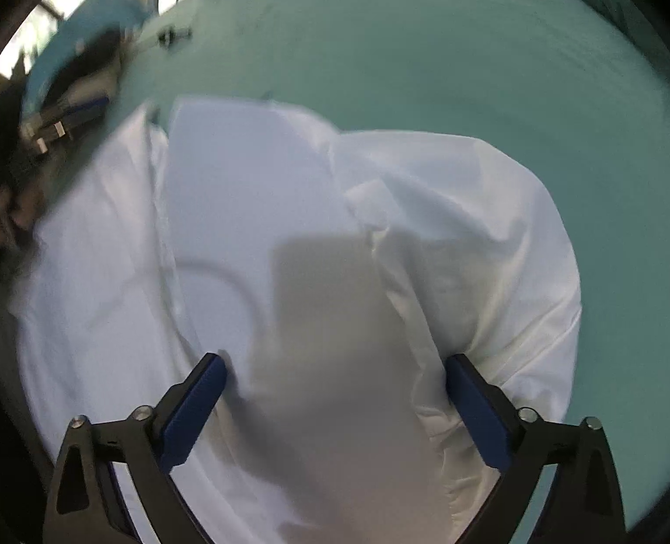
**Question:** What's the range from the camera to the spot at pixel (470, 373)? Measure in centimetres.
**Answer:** about 7.8 centimetres

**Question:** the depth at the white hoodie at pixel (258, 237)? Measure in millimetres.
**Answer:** about 104 millimetres

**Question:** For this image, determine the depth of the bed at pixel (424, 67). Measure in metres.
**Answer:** about 0.106 metres

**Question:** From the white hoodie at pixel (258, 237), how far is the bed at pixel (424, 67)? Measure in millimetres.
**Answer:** about 122 millimetres

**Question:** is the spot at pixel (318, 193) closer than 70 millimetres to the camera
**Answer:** no

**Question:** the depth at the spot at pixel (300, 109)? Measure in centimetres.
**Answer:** about 11.2 centimetres

